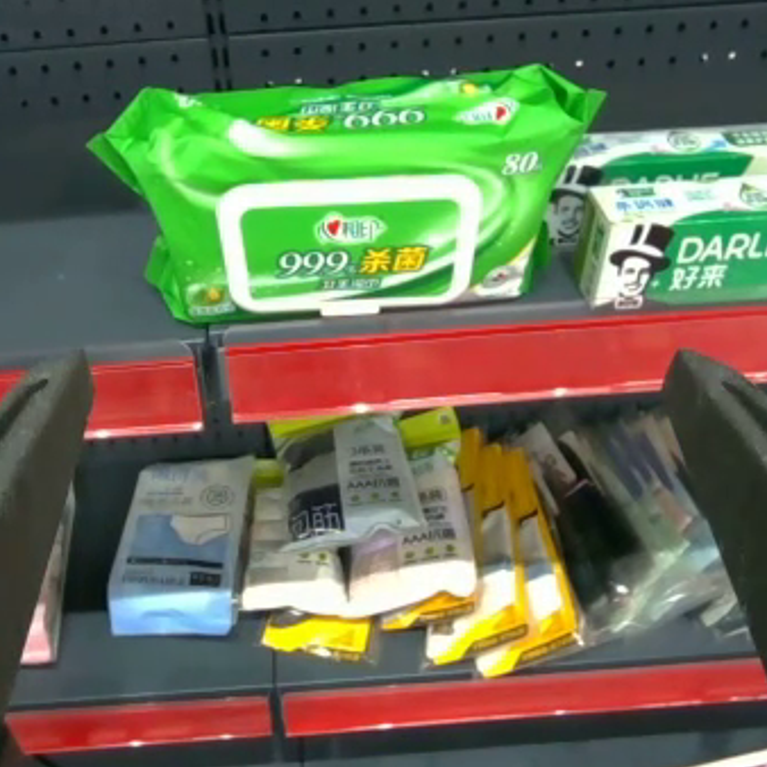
### When the green wipes pack at pixel (348, 198) is pulled away from the tall pale blue wipes pack at pixel (175, 563), which side of the green wipes pack at pixel (348, 198) goes last, left or right?
A) right
B) left
B

### Splitting the image with a vertical line between the green wipes pack at pixel (348, 198) and the tall pale blue wipes pack at pixel (175, 563), is the tall pale blue wipes pack at pixel (175, 563) in the left or right part?
A) left
B) right
A

